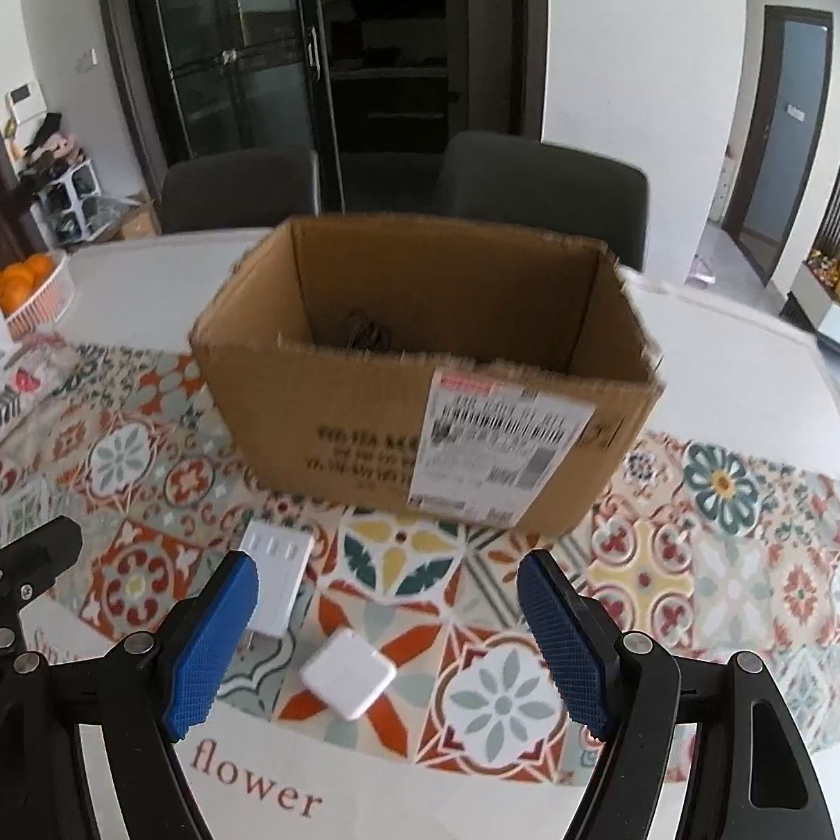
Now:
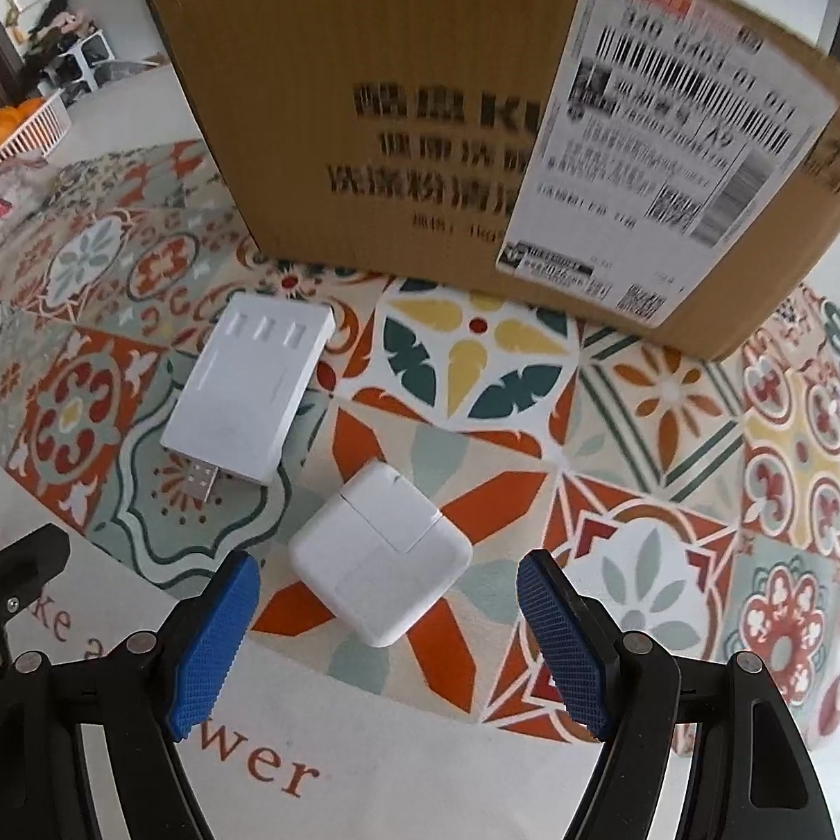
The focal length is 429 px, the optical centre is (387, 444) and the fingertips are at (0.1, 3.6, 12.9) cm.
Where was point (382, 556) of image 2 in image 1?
[349, 672]
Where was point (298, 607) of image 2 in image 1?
[304, 704]
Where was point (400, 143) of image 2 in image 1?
[345, 453]
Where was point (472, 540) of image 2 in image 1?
[397, 664]
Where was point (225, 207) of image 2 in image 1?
[229, 437]
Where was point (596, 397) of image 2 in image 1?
[474, 575]
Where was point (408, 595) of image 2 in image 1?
[365, 691]
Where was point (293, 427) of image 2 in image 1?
[295, 605]
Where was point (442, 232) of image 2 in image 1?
[373, 489]
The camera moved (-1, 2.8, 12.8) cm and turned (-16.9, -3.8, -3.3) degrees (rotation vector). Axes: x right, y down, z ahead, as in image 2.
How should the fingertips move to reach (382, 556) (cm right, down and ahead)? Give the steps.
In image 1: (349, 672)
Lens distortion: too large to triangulate
Depth by eye ≈ 12.2 cm
Right of the camera = (x − centre x) × depth / focal length = (382 − 387) × 12.2 / 429 = -0.1 cm
Down from the camera = (y − centre y) × depth / focal length = (556 − 444) × 12.2 / 429 = 3.2 cm
From the fingertips = (right, down, depth) − fingertips = (-0.1, 3.2, 12.2) − (0.1, 3.6, 12.9) = (-0.2, -0.4, -0.7) cm
If I closed now, would that point be between the fingertips? yes
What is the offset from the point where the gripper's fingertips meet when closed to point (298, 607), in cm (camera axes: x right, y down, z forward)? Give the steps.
In image 1: (304, 704)
Lens distortion: too large to triangulate
Depth by eye ≈ 14.7 cm
Right of the camera ≈ -3.2 cm
Down from the camera ≈ 6.0 cm
From the fingertips = (right, down, depth) − fingertips = (-3.2, 6.0, 14.7) − (0.1, 3.6, 12.9) = (-3.3, 2.4, 1.8) cm
If I closed now, would that point be between the fingertips? no
